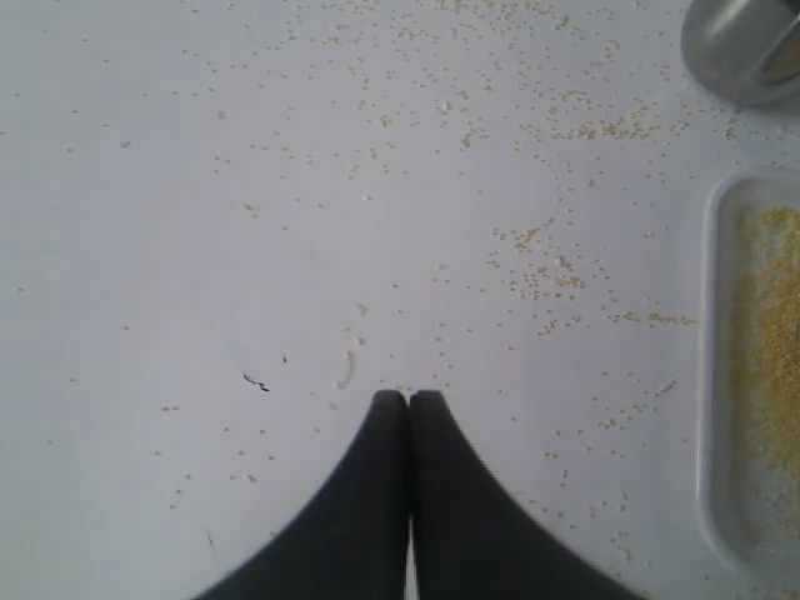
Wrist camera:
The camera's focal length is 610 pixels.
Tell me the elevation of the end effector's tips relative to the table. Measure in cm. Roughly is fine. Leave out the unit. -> 17
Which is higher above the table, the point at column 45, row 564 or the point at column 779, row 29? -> point at column 779, row 29
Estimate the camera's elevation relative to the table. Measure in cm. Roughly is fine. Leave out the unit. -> 30
